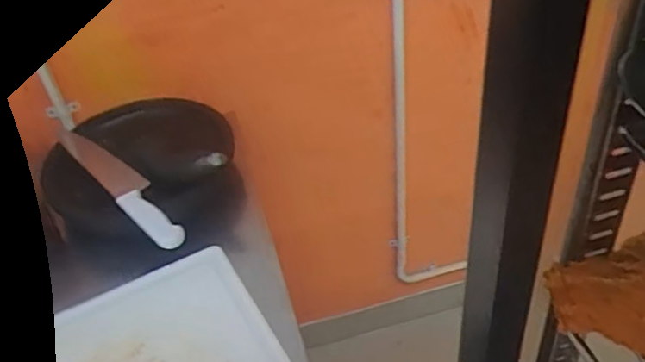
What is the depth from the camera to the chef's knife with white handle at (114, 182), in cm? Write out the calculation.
Edges: (65, 129), (178, 247)
Physical size across the view ≈ 24.9 cm
Size in the image = √((178 − 65)² + (247 − 129)²) = 163 px
Focal length ≈ 610 px
Distance from the camera = focal length × physical size ÷ size in the image = 610 × 24.9 ÷ 163 = 93.2 cm
